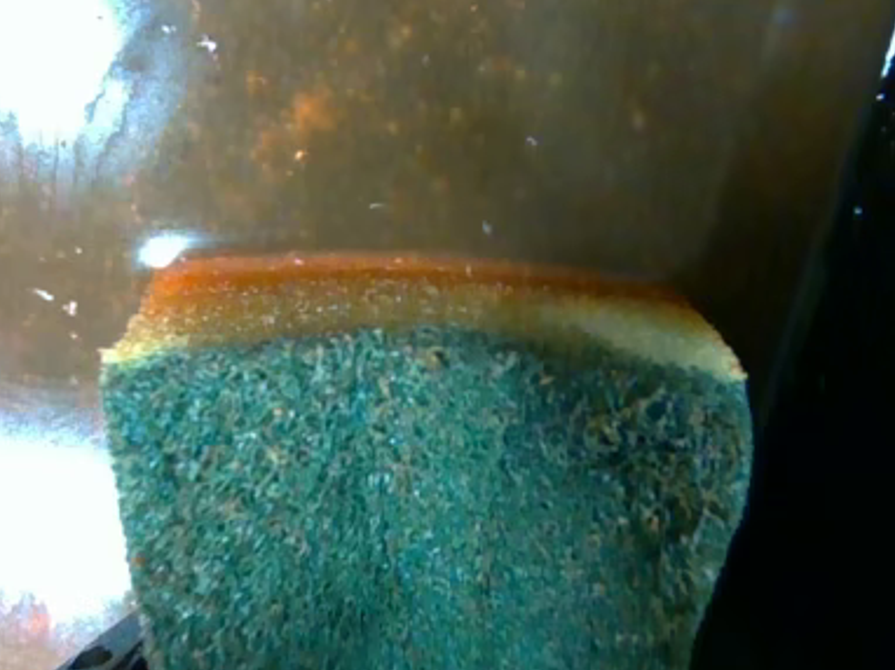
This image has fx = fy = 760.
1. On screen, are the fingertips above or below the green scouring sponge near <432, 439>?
below
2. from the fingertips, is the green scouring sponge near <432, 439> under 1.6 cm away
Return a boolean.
false
